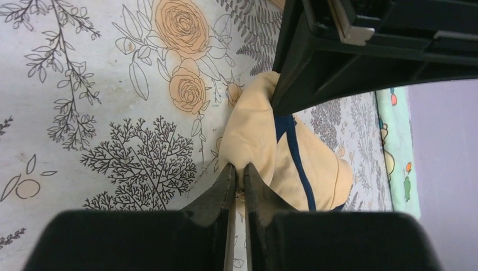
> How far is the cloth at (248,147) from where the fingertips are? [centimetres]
Around 1.6 cm
